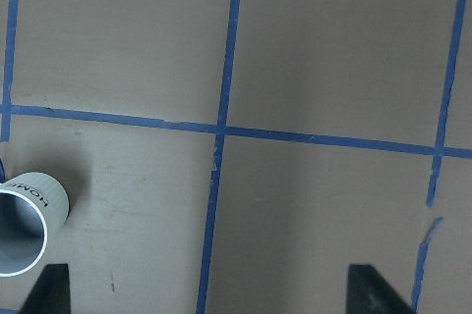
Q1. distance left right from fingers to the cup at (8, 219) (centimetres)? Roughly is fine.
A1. That's 20 centimetres left.

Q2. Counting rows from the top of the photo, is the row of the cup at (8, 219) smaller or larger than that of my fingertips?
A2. The row number is smaller for the cup at (8, 219).

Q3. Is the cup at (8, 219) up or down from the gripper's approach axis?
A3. Move the gripper down.

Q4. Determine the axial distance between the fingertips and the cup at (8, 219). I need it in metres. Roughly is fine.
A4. About 0.34 metres.

